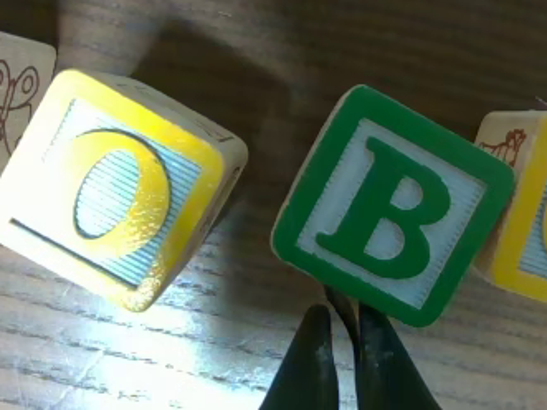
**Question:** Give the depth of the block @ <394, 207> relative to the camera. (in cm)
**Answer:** 8.0 cm or so.

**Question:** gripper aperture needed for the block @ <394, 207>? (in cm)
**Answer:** I'd estimate 2.9 cm.

